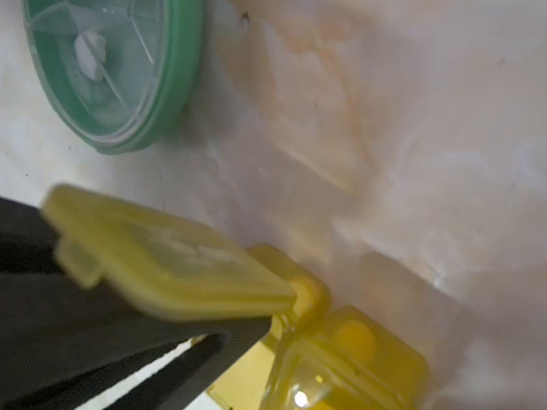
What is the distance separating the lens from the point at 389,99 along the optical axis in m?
0.087

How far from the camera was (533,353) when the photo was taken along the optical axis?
0.237 ft

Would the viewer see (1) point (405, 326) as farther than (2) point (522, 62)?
Yes

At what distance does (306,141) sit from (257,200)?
0.91 inches

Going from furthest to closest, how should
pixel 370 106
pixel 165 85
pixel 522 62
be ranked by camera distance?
1. pixel 165 85
2. pixel 370 106
3. pixel 522 62

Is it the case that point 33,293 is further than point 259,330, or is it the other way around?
point 259,330

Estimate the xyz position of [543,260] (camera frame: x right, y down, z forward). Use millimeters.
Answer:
(53, 10, 70)

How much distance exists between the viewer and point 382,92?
0.289 ft

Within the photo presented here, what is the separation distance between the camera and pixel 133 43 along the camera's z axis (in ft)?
0.433

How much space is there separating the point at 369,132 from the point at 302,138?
19 millimetres

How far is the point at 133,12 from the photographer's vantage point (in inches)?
5.09

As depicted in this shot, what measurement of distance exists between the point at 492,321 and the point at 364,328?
3.0cm

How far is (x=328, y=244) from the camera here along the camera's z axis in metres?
0.103

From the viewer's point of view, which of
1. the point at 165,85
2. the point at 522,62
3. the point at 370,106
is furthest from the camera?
the point at 165,85

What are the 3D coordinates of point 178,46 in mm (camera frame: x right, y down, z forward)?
(-22, -35, 107)

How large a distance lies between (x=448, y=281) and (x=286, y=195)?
48 millimetres

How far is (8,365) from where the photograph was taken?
6.6cm

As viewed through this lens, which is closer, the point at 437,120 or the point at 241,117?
the point at 437,120

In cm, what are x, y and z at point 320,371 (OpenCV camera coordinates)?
(1.1, 3.6, 8.9)

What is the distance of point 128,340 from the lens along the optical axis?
0.081 m

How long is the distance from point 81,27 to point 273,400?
0.120 meters

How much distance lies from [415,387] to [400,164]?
0.158 ft

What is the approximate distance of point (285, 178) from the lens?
4.30 inches
